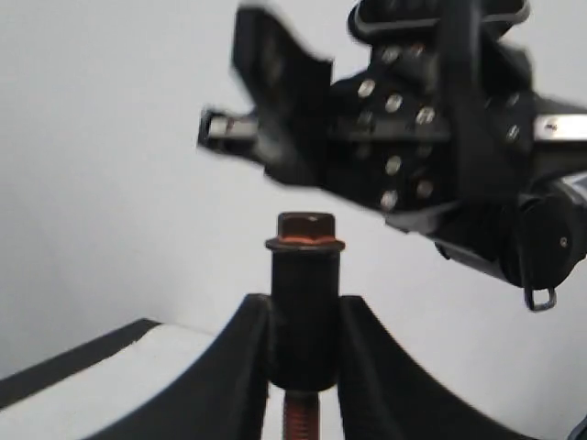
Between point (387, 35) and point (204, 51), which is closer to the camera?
point (387, 35)

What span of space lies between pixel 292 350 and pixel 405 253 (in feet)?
2.021

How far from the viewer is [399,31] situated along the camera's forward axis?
0.201 m

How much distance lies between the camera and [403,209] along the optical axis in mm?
179

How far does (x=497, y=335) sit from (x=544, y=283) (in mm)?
484

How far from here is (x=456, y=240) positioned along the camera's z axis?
25.8cm

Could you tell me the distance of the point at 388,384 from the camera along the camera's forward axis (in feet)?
0.249

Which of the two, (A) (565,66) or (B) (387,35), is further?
(A) (565,66)

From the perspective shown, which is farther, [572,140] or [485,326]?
[485,326]

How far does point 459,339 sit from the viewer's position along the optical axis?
2.284 ft

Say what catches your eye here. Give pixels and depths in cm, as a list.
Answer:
- black sleeve (303, 342): 10.4 cm

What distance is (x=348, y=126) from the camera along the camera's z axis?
179mm

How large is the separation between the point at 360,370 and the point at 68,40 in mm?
887

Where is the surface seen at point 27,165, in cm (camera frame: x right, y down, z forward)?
(-51.4, -6.7, 88.0)

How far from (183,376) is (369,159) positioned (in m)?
0.122

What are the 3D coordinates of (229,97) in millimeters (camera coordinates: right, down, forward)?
(-105, -168, 740)

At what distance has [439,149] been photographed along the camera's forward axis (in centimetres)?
17.1

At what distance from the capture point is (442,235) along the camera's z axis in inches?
10.23
